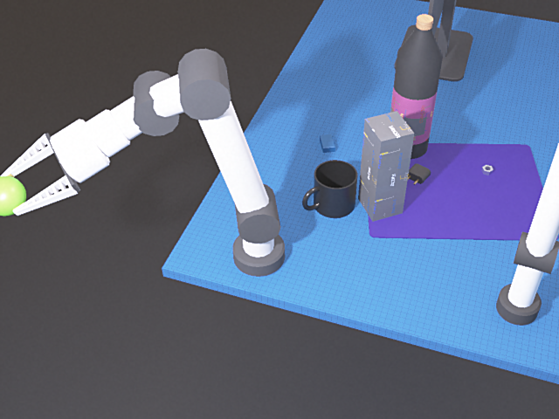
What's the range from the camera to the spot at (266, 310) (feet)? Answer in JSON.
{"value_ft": 7.6}

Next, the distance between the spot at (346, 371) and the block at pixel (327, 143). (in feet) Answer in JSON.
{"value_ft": 2.7}

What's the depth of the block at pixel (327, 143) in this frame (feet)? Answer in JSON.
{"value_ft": 5.2}

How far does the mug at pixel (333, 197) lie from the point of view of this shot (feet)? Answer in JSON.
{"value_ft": 4.7}

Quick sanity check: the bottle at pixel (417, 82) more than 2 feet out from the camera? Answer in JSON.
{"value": true}

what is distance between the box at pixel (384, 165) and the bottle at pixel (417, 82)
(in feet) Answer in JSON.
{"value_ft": 0.7}

